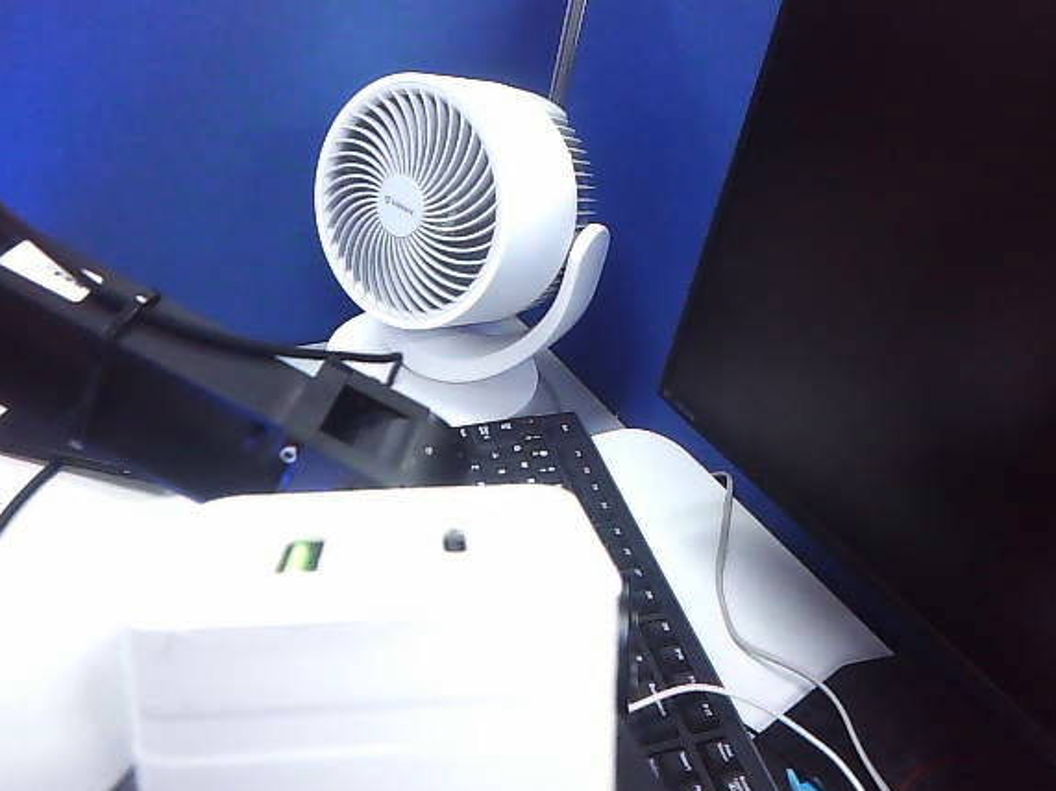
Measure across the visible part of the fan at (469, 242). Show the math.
Physical size ~ 25.4 cm
Edge pixels: (321, 153), (584, 312)
Size in pixels = sqrt((584 - 321)**2 + (312 - 153)**2) = 307 px
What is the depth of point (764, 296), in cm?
48.3
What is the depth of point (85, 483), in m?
0.681
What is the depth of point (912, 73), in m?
0.380
